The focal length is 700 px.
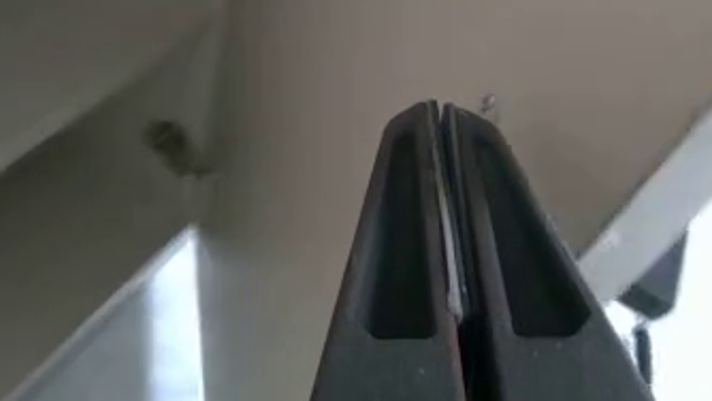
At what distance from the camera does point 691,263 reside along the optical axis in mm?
977

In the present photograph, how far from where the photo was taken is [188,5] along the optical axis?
52.6 centimetres

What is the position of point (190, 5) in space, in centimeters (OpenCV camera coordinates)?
(-12.5, -14.9, 52.7)

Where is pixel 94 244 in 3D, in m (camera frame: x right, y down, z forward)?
(-0.253, 0.041, 0.689)

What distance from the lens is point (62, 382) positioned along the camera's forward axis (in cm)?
72.7

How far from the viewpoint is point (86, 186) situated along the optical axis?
2.356 ft

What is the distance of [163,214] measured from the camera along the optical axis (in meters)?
0.73

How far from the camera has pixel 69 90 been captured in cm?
45.1

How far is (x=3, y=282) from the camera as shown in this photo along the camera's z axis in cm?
64.6

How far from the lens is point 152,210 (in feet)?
2.39

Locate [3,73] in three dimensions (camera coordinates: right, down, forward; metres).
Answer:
(-0.222, -0.081, 0.442)

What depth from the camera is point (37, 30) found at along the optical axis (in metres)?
0.47
